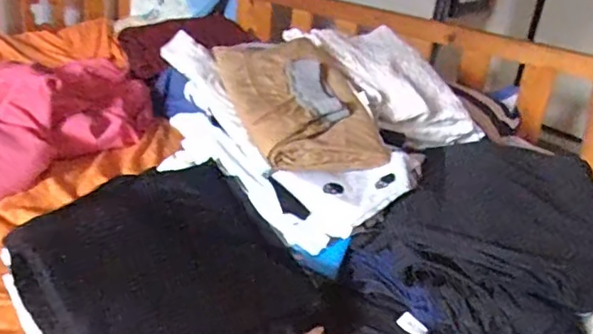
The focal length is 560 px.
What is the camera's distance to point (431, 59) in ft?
4.233

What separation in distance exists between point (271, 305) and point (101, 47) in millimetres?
1322

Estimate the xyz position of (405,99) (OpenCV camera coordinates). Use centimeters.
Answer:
(14.3, -8.9, 73.9)

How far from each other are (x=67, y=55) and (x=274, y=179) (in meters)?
1.196

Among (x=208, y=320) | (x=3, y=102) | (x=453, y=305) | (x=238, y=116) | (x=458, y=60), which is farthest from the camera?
(x=458, y=60)

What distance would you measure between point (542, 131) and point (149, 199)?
85.8 cm

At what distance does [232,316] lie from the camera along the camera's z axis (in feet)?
1.689

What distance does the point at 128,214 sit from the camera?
56.9 cm

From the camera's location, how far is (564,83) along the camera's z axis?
1075 millimetres

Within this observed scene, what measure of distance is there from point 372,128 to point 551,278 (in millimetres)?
241

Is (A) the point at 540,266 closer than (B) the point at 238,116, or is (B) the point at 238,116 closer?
(A) the point at 540,266

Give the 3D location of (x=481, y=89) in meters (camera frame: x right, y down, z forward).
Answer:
(0.402, -0.168, 1.229)

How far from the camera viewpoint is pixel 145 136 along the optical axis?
3.485 ft

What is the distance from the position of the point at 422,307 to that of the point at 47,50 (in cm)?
136.5

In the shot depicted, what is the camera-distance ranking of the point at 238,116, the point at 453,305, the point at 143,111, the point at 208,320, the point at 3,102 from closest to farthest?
the point at 208,320 < the point at 453,305 < the point at 238,116 < the point at 3,102 < the point at 143,111

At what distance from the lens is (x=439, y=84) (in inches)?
32.62

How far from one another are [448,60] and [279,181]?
0.796 m

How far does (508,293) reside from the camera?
1.781 feet

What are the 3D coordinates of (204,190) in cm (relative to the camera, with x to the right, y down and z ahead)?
(-10.4, 2.7, 64.0)

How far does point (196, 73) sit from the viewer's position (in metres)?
0.677

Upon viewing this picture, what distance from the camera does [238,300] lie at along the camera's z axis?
0.529 meters

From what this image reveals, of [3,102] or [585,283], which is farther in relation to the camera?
[3,102]

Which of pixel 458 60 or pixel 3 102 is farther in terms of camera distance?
pixel 458 60
